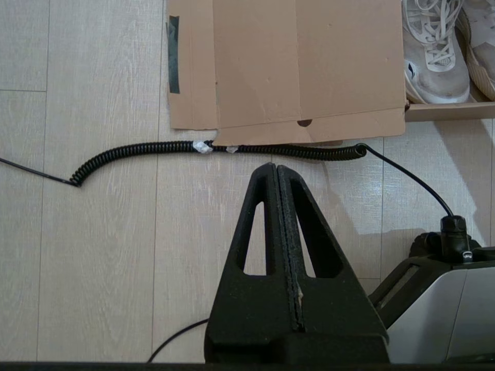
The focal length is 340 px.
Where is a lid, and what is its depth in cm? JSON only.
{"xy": [298, 61], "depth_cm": 56.6}
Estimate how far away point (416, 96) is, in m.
0.585
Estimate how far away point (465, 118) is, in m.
0.618
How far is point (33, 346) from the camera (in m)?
0.615
